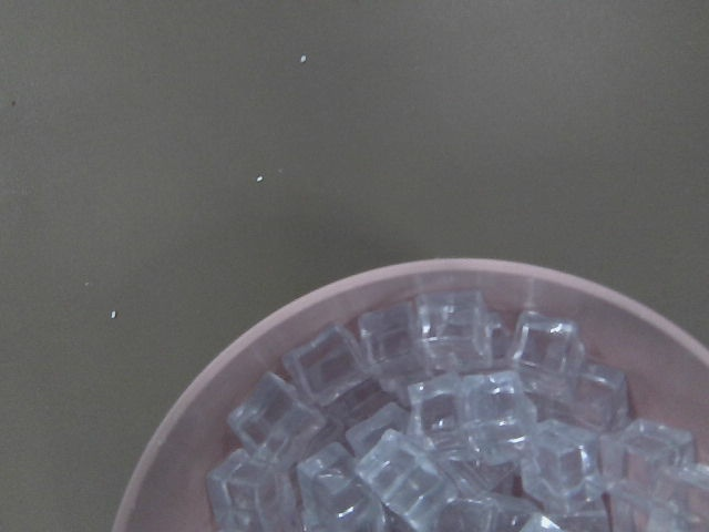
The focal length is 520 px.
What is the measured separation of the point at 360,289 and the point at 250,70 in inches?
5.90

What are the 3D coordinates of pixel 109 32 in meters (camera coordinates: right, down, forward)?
(-0.123, -0.118, 0.257)

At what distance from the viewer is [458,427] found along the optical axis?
180 millimetres

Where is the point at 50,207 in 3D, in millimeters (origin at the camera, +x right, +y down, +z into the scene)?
(-147, -30, 248)

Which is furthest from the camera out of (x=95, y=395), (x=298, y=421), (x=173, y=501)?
(x=95, y=395)

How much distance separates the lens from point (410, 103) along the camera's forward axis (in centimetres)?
25.3

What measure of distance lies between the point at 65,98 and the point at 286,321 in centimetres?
18.2

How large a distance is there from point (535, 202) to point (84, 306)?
220mm

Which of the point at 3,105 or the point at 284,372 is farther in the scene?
the point at 3,105

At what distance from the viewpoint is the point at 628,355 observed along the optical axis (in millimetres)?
170

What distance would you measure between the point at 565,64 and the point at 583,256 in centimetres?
9.6

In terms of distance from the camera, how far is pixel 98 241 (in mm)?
246

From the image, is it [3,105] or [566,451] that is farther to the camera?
[3,105]

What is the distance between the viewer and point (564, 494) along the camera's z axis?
0.587 ft

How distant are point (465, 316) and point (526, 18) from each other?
171mm

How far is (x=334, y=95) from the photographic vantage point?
0.253 metres

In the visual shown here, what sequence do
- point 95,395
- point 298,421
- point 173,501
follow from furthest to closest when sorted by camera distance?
point 95,395
point 298,421
point 173,501

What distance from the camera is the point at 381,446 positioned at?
178 mm

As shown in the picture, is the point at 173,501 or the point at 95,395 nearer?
the point at 173,501

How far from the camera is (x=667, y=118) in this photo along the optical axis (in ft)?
0.826

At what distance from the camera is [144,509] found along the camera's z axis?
146 millimetres

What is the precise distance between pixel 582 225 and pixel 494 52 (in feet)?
0.313

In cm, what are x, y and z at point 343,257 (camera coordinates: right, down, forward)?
(-0.5, -0.5, 24.5)
